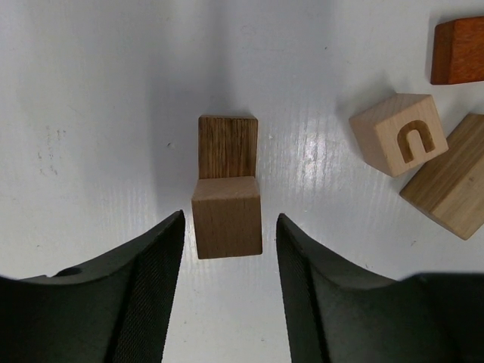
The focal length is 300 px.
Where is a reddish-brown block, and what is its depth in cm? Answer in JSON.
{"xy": [457, 49], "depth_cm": 14.1}
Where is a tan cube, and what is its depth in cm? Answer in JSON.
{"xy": [228, 228], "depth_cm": 13.0}
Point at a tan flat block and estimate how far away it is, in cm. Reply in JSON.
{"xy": [450, 190], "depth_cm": 14.8}
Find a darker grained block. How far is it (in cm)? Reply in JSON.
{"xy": [228, 147], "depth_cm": 15.0}
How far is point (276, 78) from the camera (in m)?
0.154
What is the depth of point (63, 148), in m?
0.160
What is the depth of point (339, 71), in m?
0.154
